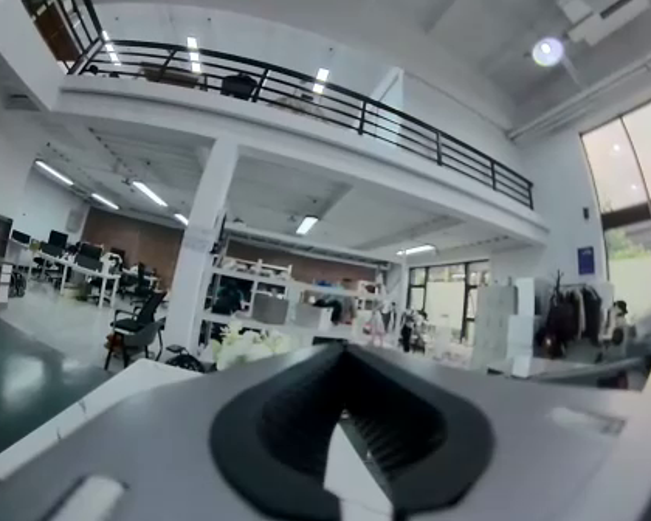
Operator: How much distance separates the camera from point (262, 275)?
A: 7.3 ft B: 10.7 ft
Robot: A
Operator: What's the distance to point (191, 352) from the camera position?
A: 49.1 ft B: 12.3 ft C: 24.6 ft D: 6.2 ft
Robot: D
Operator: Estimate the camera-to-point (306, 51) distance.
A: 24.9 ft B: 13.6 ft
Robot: B
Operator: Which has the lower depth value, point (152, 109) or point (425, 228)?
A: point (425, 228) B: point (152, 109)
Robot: B
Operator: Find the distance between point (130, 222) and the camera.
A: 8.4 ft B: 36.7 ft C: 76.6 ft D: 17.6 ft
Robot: D
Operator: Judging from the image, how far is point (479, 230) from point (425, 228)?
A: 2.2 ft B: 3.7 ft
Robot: B
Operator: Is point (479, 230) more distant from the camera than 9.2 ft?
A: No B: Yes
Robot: B
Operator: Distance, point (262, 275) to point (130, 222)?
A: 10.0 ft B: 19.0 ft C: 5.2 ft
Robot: B
